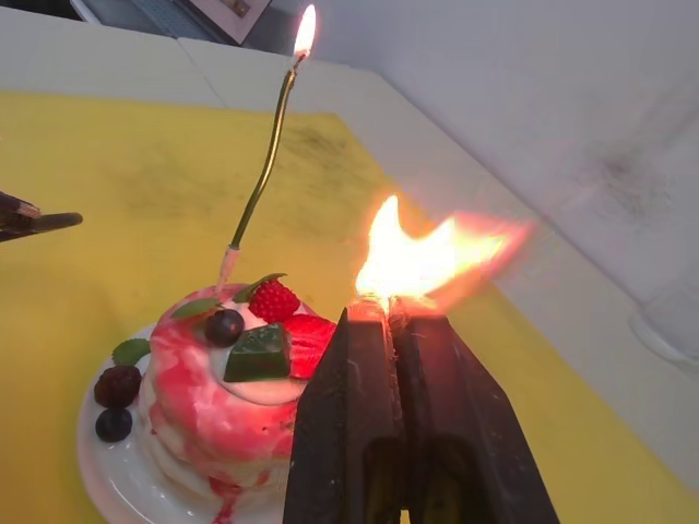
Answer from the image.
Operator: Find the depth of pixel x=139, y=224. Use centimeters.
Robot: 29.4 centimeters
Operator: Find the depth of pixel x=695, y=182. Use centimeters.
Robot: 49.6 centimeters
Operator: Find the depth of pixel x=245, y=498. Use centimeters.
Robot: 16.9 centimeters
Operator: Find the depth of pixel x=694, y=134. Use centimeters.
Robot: 49.4 centimeters
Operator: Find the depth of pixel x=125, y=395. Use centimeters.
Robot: 18.8 centimeters
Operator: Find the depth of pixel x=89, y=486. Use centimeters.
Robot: 17.0 centimeters
